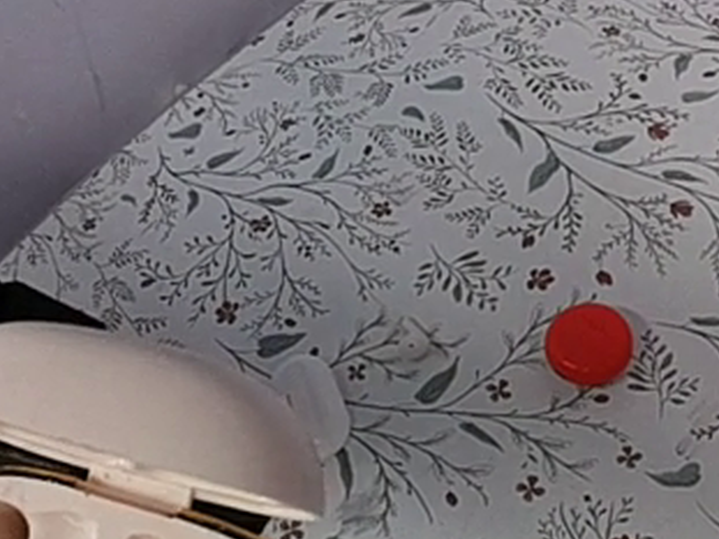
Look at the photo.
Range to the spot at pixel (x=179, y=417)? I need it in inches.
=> 3
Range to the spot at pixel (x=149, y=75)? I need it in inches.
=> 29
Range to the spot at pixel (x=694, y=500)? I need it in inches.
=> 14
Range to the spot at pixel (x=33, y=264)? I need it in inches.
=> 24
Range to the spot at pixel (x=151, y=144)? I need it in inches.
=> 26
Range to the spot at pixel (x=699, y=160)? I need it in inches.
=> 19
